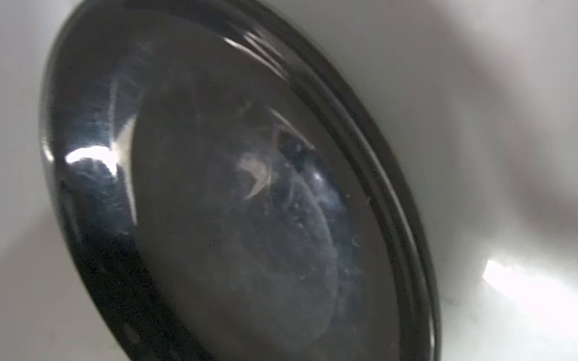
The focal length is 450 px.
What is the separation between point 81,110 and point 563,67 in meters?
0.142

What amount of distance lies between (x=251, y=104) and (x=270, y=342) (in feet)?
0.254

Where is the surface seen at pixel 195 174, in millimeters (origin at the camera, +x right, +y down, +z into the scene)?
(-26, -2, 143)

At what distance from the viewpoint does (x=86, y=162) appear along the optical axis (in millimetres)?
169

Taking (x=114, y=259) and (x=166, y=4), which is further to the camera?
(x=114, y=259)

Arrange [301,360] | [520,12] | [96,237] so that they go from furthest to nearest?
[96,237], [301,360], [520,12]

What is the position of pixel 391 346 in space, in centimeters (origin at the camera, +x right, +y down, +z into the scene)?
(2.6, 3.8, 10.9)

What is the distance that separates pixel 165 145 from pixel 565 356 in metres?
0.127

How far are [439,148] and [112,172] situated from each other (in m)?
0.113

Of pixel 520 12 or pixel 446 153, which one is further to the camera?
pixel 446 153

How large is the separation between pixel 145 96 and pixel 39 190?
0.080 m

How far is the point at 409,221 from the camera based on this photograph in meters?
0.092

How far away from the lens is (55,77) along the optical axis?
155 millimetres

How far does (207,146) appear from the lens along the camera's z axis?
13.3 cm

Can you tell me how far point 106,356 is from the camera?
0.770 feet

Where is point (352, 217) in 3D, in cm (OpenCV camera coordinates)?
(1.5, 0.8, 10.3)

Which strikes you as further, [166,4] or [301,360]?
[301,360]

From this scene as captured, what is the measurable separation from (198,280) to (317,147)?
84 millimetres

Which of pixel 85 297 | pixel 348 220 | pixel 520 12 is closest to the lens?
pixel 520 12

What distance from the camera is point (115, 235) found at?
0.586 ft

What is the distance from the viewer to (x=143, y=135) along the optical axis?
0.150 meters

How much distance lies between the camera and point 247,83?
4.25 inches

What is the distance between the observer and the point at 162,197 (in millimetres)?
158
